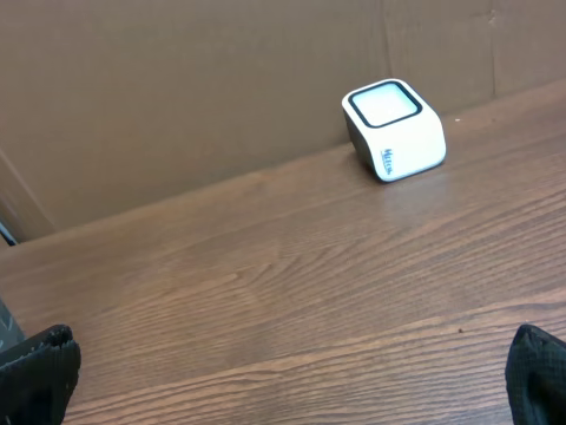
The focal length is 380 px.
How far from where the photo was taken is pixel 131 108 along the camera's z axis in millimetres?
583

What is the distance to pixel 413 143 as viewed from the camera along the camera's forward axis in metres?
0.452

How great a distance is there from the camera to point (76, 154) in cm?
61.8

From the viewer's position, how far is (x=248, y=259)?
42.9cm

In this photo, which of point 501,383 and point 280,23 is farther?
point 280,23

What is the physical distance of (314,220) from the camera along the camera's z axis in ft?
1.491

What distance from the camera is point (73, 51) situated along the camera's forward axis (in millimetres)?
541

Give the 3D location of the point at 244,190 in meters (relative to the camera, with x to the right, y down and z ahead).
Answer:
(-0.058, -0.033, 0.579)

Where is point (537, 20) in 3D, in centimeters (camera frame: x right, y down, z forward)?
(35.3, -26.6, 53.8)

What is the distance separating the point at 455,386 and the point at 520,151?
0.315 meters

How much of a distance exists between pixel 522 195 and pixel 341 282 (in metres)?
0.201

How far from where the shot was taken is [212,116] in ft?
1.945

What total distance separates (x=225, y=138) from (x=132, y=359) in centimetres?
36.9

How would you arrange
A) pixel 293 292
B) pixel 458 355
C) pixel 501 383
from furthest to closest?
pixel 293 292 → pixel 458 355 → pixel 501 383

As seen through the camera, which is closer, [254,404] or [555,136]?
[254,404]

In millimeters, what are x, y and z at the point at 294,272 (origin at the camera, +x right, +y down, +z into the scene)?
(11, 60, 386)

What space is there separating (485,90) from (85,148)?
632 millimetres

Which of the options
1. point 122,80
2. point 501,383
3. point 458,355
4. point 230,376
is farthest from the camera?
point 122,80

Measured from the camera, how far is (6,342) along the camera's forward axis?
27.2 centimetres

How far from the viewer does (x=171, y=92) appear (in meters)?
0.573

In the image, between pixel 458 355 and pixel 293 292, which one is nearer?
pixel 458 355

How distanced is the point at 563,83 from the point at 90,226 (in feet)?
2.543

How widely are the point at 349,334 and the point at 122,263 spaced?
1.110 feet
